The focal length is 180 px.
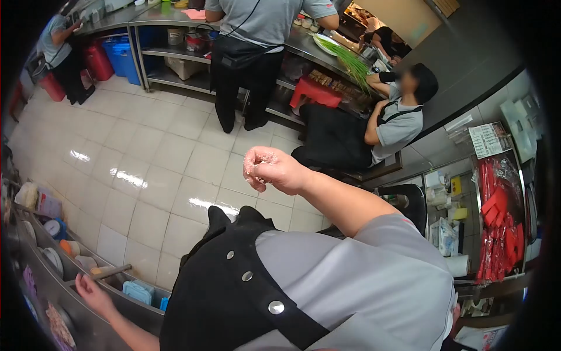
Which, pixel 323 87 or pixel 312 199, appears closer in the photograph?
pixel 312 199

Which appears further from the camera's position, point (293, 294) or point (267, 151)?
point (267, 151)

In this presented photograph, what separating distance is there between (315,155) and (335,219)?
824mm

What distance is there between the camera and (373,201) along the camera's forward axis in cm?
32.0

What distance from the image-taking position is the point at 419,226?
0.839m

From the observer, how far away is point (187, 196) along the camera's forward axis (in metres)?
1.171

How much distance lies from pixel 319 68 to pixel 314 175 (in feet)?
3.274

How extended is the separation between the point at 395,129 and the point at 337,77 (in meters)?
0.539

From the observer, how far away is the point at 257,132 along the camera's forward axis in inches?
61.40

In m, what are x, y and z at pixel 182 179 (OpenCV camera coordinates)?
(-0.677, -0.003, 1.206)

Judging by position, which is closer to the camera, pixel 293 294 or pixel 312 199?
pixel 293 294

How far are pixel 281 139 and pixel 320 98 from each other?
1.724ft

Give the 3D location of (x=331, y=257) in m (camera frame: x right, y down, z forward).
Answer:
(0.063, 0.085, 0.176)

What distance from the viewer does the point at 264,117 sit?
4.616 ft

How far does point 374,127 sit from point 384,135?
102 millimetres

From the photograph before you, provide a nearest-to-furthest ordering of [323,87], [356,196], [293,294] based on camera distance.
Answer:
1. [293,294]
2. [356,196]
3. [323,87]

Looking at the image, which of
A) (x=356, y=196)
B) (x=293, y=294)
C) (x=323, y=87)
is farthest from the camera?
(x=323, y=87)

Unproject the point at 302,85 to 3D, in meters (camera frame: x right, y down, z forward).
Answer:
(0.205, -0.667, 1.139)

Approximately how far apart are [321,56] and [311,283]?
1230 mm

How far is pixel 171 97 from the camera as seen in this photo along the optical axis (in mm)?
1346

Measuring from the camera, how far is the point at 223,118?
4.088ft

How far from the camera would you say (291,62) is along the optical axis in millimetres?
1001

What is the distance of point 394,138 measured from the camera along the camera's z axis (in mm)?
767
